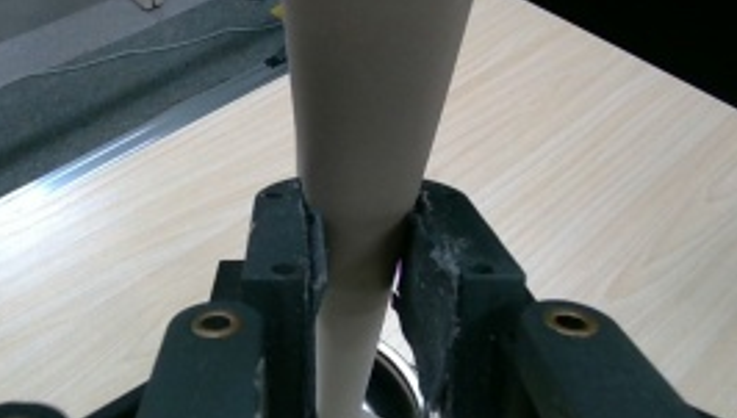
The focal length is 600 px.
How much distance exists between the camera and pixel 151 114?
1.343 m

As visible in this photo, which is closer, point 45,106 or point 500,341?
point 500,341

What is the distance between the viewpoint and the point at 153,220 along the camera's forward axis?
17.80 inches

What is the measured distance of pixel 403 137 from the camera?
8.3cm

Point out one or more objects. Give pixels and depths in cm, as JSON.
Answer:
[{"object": "handle", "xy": [386, 62], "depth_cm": 7.2}]

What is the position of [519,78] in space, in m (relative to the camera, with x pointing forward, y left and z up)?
(0.599, -0.145, 0.128)

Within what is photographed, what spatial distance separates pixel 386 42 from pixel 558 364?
4.0 centimetres

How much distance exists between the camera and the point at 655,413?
60 millimetres

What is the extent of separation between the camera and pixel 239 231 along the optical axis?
1.490 ft

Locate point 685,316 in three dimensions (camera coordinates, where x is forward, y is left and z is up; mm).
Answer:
(449, -221, -75)

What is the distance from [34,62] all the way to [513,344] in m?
1.617

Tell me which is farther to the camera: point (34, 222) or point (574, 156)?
point (574, 156)

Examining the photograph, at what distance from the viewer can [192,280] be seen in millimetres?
422

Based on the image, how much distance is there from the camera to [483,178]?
51.3 centimetres

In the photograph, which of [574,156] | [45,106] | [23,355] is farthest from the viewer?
[45,106]

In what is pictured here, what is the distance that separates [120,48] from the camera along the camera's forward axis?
1.470m

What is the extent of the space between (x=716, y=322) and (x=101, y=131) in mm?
1220

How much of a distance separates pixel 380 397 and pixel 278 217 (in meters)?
0.308
